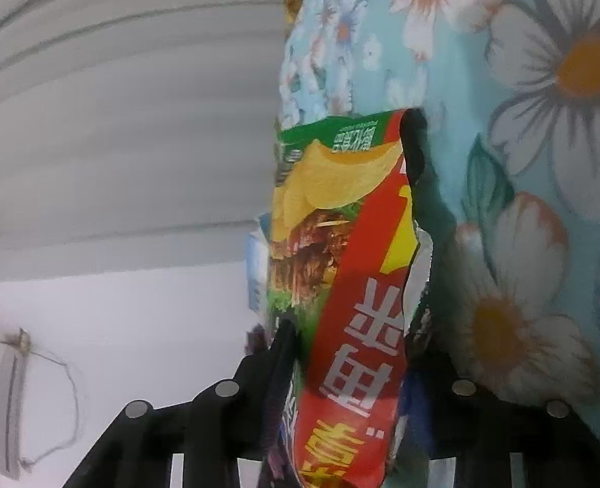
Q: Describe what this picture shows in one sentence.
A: A black gripper is around a shiny red, green and yellow snack packet with pictures of chips on it, next to a light blue fabric printed with large white flowers.
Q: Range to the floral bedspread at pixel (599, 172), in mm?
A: It's about 34 mm away.
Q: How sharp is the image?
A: Somewhat soft and slightly blurry
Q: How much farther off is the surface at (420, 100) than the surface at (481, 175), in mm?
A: 21 mm.
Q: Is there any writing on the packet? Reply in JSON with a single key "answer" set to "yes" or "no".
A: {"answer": "yes"}
